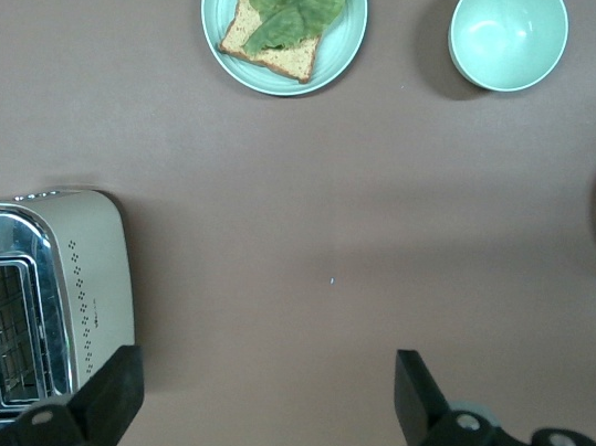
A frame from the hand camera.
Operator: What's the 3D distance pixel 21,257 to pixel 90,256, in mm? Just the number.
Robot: 70
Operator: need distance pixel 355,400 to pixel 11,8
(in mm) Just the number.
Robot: 683
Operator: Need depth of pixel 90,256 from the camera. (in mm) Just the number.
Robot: 455
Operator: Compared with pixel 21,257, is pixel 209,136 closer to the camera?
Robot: No
